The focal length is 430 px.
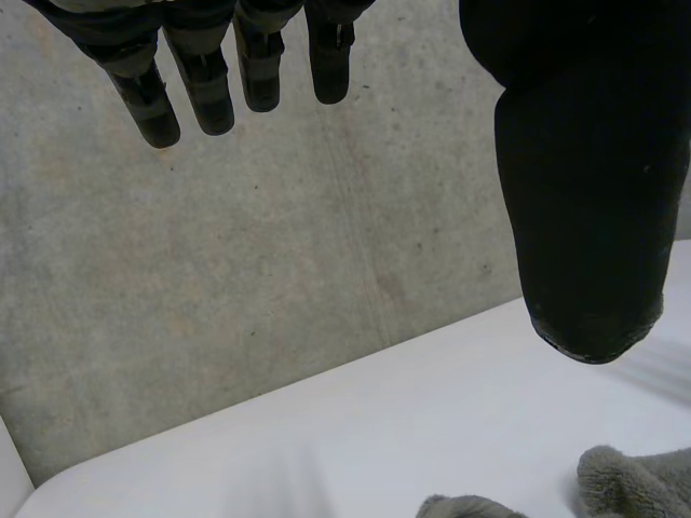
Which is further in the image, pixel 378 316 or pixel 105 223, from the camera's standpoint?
pixel 378 316

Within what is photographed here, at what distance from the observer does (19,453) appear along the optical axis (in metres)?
0.599

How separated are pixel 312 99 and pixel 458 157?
26.4 centimetres

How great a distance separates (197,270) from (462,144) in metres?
0.483

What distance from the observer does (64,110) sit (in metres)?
0.571

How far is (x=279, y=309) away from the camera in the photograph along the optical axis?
0.675 metres

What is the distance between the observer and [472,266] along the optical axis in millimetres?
754

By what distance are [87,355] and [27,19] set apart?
1.503 ft

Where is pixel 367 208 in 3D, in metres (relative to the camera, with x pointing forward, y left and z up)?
(0.694, -0.034, 0.088)

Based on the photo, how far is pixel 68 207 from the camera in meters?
0.586

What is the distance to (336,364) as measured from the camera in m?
0.706

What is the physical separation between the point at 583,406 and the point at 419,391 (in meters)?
0.196

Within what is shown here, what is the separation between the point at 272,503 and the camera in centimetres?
43.3

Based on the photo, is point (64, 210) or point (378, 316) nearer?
point (64, 210)

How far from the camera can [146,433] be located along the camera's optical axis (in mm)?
641

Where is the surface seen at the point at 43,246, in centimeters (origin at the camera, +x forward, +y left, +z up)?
(58.3, 42.0, 2.2)

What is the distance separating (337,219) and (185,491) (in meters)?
0.425

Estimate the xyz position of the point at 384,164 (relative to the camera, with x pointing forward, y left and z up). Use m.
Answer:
(0.694, -0.063, 0.161)

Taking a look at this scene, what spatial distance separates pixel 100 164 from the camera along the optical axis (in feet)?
1.935

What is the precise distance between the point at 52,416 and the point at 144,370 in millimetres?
138
